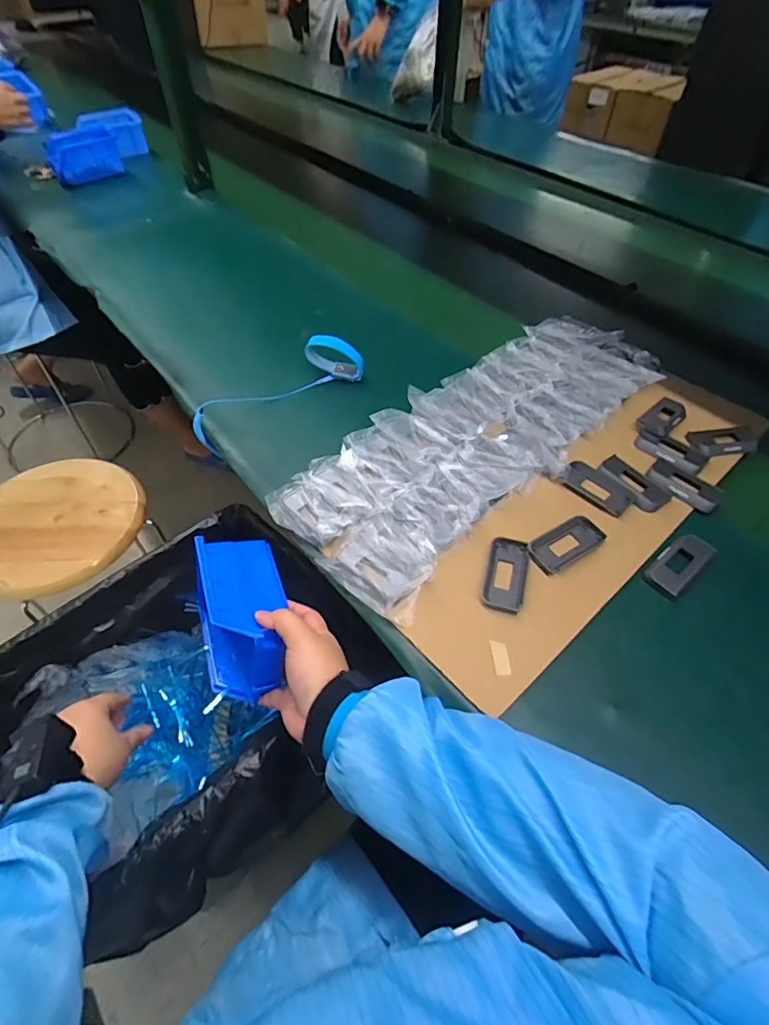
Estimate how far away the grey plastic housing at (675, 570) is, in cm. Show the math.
Edge pixels: (702, 539), (656, 590)
True size ≈ 6.6 cm
Size in pixels = √((702 - 656)² + (590 - 539)²) = 69 px
Focal length ≈ 510 px
Depth = focal length · true size / size in pixels = 510 · 6.6 / 69 = 48.8 cm
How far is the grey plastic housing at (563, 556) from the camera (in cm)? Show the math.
Edge pixels: (534, 563), (596, 526)
True size ≈ 7.1 cm
Size in pixels = √((596 - 534)² + (563 - 526)²) = 72 px
Depth = focal length · true size / size in pixels = 510 · 7.1 / 72 = 50.3 cm
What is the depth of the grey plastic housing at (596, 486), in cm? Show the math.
Edge pixels: (566, 467), (627, 509)
True size ≈ 7.9 cm
Size in pixels = √((627 - 566)² + (509 - 467)²) = 74 px
Depth = focal length · true size / size in pixels = 510 · 7.9 / 74 = 54.4 cm
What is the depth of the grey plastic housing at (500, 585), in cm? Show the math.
Edge pixels: (513, 540), (499, 612)
True size ≈ 6.9 cm
Size in pixels = √((513 - 499)² + (612 - 540)²) = 73 px
Depth = focal length · true size / size in pixels = 510 · 6.9 / 73 = 48.2 cm
